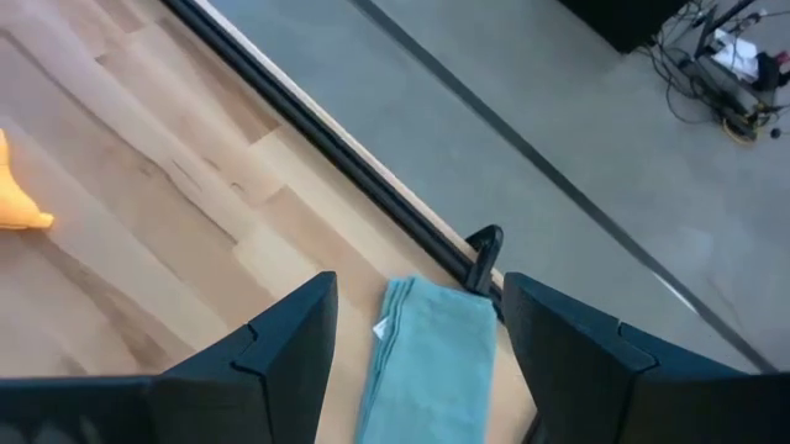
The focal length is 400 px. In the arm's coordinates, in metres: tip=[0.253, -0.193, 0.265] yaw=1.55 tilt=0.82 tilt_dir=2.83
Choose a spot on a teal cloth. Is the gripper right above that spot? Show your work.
Teal cloth: at (425, 358)
Where the gripper would land: (314, 362)
Offset right in the image ≈ 0.102 m
Offset up in the image ≈ 0.007 m
Image right, in the arm's axes = (cos(yaw), sin(yaw)) = (cos(1.55), sin(1.55)) = (0.021, 1.000)
Image up, in the arm's axes = (-sin(yaw), cos(yaw)) = (-1.000, 0.021)
Move = offset right * image right + offset up * image up = 0.102 * (0.021, 1.000) + 0.007 * (-1.000, 0.021) = (-0.005, 0.102) m
New position = tip + move = (0.253, -0.193) + (-0.005, 0.102) = (0.248, -0.091) m
Distance to move = sqrt((-0.005)^2 + 0.102^2) = 0.102 m
Lined up (within 0.02 m)? 0.102 >= 0.02, so no
